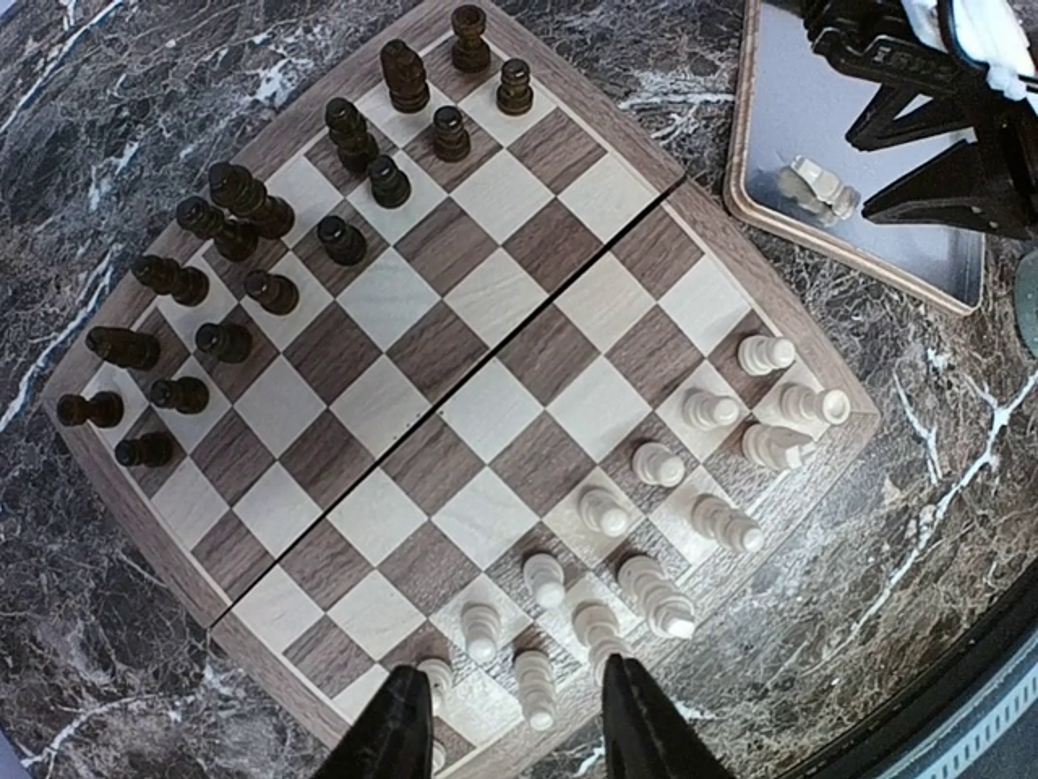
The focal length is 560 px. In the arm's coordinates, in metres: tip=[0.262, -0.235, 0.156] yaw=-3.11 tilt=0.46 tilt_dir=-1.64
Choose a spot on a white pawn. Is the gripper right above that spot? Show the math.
White pawn: at (763, 352)
Spot straight below the gripper: (501, 543)
Error right in the image: about 0.102 m
Error up in the image: about 0.071 m
Image right, in the arm's axes = (cos(yaw), sin(yaw)) = (cos(-3.11), sin(-3.11)) = (-1.000, -0.032)
Image up, in the arm's axes = (-sin(yaw), cos(yaw)) = (0.032, -1.000)
Move = error right * image right + error up * image up = 0.102 * (-1.000, -0.032) + 0.071 * (0.032, -1.000) = (-0.100, -0.074) m
Target = tip + move = (0.262, -0.235) + (-0.100, -0.074) = (0.162, -0.309) m
Distance to move = sqrt((-0.100)^2 + (-0.074)^2) = 0.124 m
Lined up (within 0.02 m)? 0.124 >= 0.02, so no
